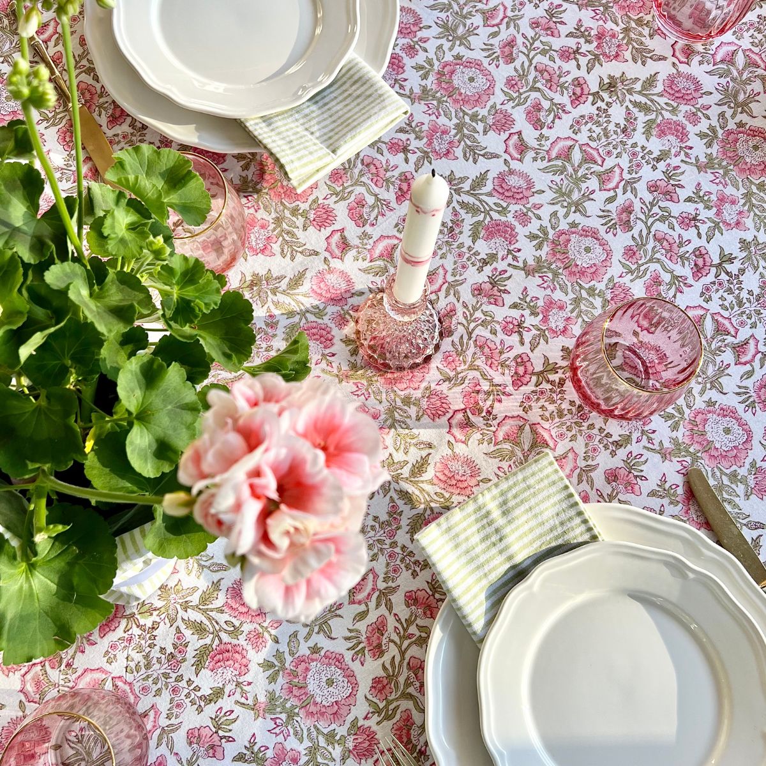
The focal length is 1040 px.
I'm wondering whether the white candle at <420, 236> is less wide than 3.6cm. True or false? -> true
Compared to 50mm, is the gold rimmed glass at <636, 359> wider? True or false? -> true
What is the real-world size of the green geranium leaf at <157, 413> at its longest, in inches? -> approx. 2.5in
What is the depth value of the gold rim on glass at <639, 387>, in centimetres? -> approx. 79.6cm
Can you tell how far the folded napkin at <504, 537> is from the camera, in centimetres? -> approx. 74.1cm
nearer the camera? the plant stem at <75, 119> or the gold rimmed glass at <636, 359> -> the plant stem
